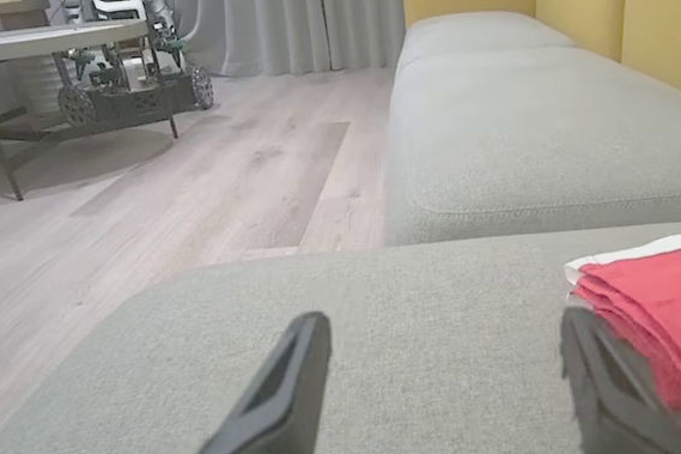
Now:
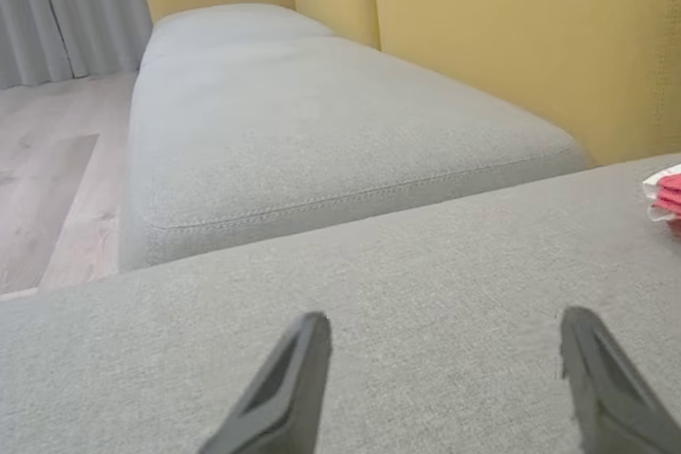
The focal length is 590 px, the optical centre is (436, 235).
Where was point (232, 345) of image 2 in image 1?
[518, 315]
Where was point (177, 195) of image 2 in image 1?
[445, 185]
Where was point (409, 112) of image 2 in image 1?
[658, 131]
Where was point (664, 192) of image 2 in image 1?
moved
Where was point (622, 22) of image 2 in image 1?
out of view
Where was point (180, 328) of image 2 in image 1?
[473, 294]
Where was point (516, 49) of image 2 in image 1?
out of view
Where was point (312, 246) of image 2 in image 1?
[577, 245]
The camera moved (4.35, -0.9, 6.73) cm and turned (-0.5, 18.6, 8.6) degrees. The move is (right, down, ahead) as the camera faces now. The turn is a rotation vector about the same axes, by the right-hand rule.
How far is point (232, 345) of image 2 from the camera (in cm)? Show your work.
Match in image 1: (518, 315)
Lens distortion: small
Without the rotation = (518, 315) rotated by (0.5, -18.6, -8.6) degrees = (336, 311)
Disparity in x = 336 - 232 = 104 px
Pixels from centre = 336 - 436 = -100 px
Depth = (focal length * move right - pixels from centre * move ahead) / disparity = (590 * 4.35 - (-100) * 6.73) / 104 = (2566.5 - (-673)) / 104 = 3239.5 / 104 = 31.1 cm
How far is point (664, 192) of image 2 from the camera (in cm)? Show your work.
Match in image 1: it moved, so can't triangulate
Depth: about 35.3 cm
